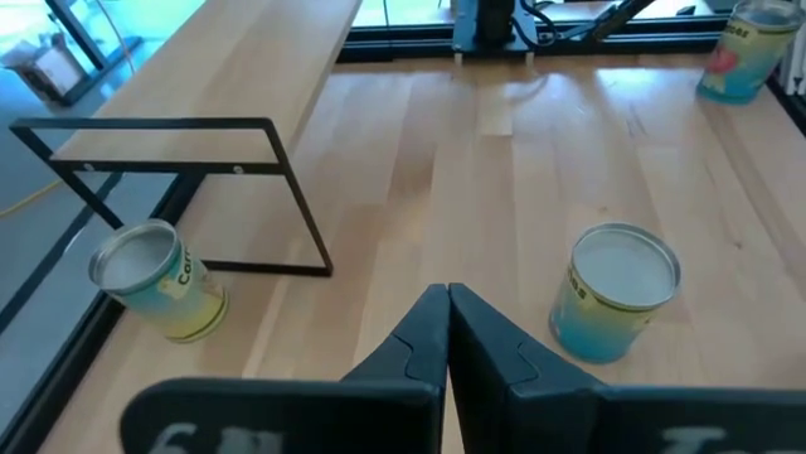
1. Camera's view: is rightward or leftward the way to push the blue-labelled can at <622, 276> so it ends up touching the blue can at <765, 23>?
Rightward
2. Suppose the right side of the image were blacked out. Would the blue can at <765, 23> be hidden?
Yes
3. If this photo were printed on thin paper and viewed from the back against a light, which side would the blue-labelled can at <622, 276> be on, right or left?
Left
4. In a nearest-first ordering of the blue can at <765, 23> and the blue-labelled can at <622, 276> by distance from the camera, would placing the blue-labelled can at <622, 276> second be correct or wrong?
Wrong
